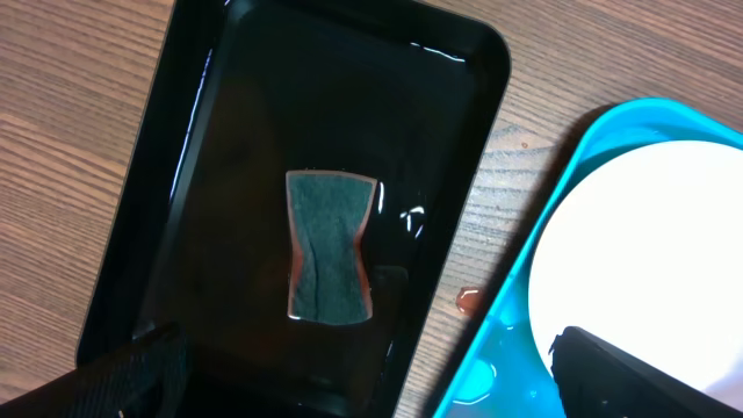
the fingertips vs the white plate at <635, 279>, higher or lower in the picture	lower
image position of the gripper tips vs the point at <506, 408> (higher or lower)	higher
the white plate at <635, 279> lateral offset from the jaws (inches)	right by 7
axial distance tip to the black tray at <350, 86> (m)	0.18
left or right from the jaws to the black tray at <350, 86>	left
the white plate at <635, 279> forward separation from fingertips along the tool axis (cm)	13
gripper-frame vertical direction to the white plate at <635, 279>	down
